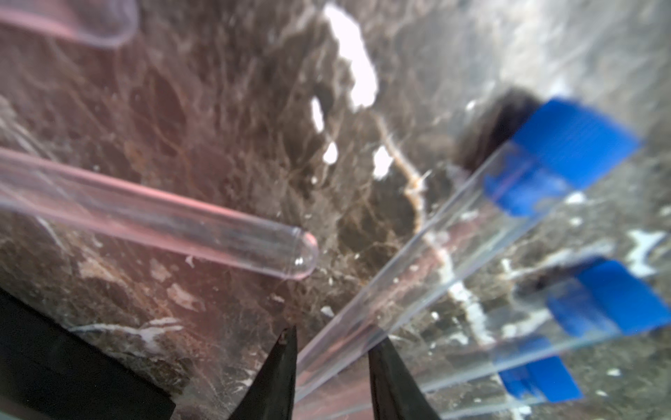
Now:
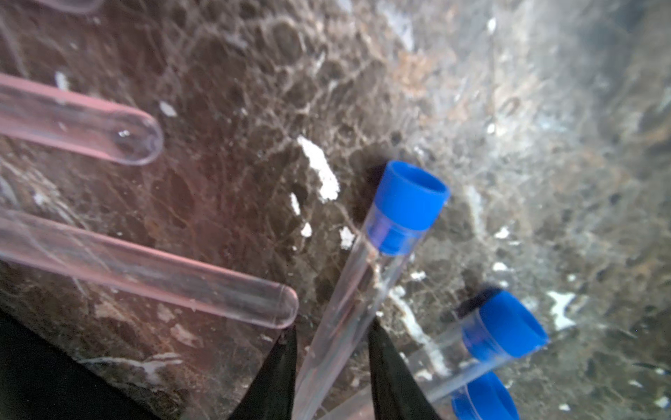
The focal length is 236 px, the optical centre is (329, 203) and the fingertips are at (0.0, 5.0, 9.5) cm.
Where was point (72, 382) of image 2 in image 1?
[66, 354]
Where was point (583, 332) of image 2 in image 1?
[661, 283]
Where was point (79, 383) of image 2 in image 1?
[71, 353]
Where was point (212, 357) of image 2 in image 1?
[216, 321]
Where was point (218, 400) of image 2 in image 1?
[224, 369]
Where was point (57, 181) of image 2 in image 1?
[9, 94]
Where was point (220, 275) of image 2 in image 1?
[223, 217]
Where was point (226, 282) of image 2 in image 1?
[230, 226]
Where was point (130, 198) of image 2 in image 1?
[104, 115]
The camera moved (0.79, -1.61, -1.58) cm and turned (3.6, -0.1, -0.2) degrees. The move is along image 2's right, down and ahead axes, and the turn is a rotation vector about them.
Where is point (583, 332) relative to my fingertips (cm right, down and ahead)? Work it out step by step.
Same point in image 1: (661, 283)
Lens distortion: small
With the camera's turn undone = (661, 283) rotated by (-3.6, 0.1, 0.2) degrees = (670, 301)
Shift in x = 670 - 583 = 87 px
Pixels from centre = 670 - 329 = 341 px
Depth = (focal length · move right - pixels from centre · move ahead) / shift = (236 · 0.79 - 341 · (-1.58)) / 87 = (186.44 - (-538.78)) / 87 = 725.22 / 87 = 8.3 cm
Right of the camera ≈ 9.0 cm
Down from the camera ≈ 4.3 cm
From the fingertips = (right, down, depth) - fingertips = (9.0, 4.3, 8.3) - (0.0, 5.0, 9.5) = (9.0, -0.7, -1.2) cm
Would closing now pinch that exact spot? no
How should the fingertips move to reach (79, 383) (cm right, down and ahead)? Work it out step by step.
Same point in image 1: (71, 353)
Lens distortion: small
With the camera's turn undone = (71, 353) rotated by (-3.6, 0.1, 0.2) degrees = (60, 373)
Shift in x = 60 - 79 = -19 px
Pixels from centre = 60 - 329 = -269 px
Depth = (focal length · move right - pixels from centre · move ahead) / shift = (236 · 0.79 - (-269) · (-1.58)) / (-19) = (186.44 - 425.02) / (-19) = -238.58 / (-19) = 12.6 cm
Right of the camera ≈ -13.4 cm
Down from the camera ≈ 9.1 cm
From the fingertips = (right, down, depth) - fingertips = (-13.4, 9.1, 12.6) - (0.0, 5.0, 9.5) = (-13.4, 4.1, 3.1) cm
Would closing now pinch that exact spot? no
